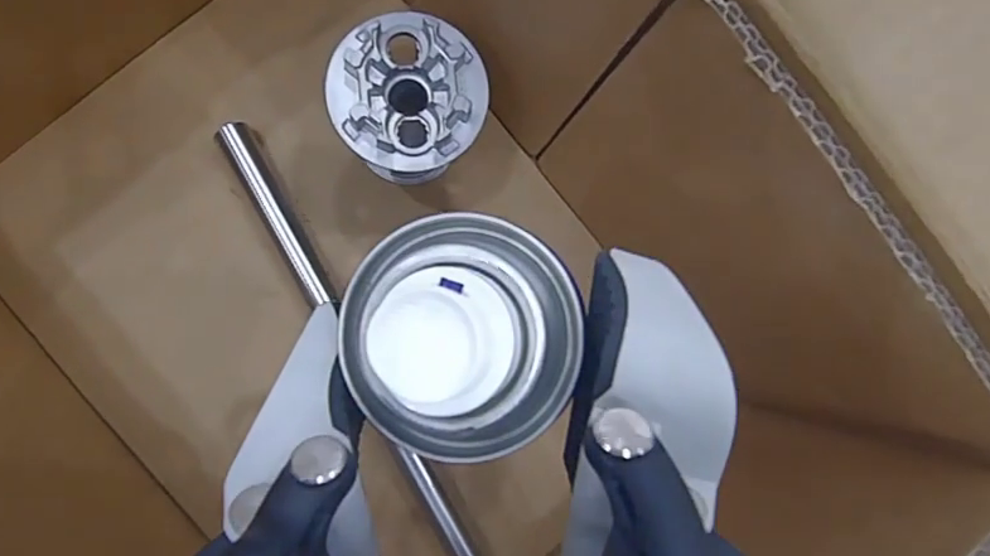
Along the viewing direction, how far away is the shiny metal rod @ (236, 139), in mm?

about 252mm

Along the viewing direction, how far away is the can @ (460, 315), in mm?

about 92mm

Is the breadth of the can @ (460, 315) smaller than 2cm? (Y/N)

N

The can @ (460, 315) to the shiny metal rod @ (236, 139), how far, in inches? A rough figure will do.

about 8in

